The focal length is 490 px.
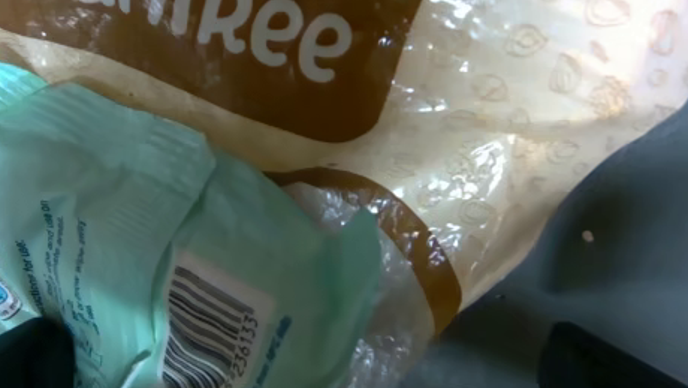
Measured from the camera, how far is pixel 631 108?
79 millimetres

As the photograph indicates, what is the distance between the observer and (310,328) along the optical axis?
77 mm

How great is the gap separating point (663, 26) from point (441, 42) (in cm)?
3.3

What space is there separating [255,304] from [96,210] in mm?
28

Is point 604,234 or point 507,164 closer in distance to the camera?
point 507,164

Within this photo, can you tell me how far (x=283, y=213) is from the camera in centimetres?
7.5

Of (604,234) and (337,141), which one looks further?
(604,234)

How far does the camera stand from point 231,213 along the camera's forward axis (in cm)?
7.2

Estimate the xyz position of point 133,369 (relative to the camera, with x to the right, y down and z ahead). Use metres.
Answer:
(-0.034, 0.028, 0.076)

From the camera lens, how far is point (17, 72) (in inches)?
2.92

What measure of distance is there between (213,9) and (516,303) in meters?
0.09

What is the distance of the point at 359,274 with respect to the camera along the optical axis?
78 millimetres

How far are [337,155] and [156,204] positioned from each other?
2.9 centimetres

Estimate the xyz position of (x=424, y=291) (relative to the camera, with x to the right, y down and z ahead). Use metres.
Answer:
(0.013, 0.017, 0.086)

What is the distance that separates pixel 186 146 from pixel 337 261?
30 millimetres

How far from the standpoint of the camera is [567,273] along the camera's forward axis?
0.358ft

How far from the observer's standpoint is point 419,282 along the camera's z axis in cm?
8.5

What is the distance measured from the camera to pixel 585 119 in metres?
0.08

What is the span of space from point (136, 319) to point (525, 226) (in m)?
0.07

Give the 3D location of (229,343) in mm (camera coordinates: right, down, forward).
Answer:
(-17, 23, 73)
